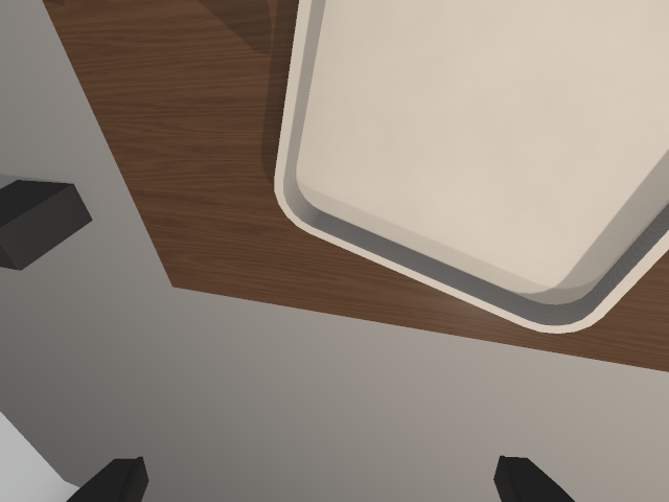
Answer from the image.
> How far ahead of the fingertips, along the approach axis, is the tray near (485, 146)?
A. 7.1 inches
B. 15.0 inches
A
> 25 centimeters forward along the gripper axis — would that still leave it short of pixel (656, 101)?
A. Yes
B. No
B
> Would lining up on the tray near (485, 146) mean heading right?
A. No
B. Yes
B
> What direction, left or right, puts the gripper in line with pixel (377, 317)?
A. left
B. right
B
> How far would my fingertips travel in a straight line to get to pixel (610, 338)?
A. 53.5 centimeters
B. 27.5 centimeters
B
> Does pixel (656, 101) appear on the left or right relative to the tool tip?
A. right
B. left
A
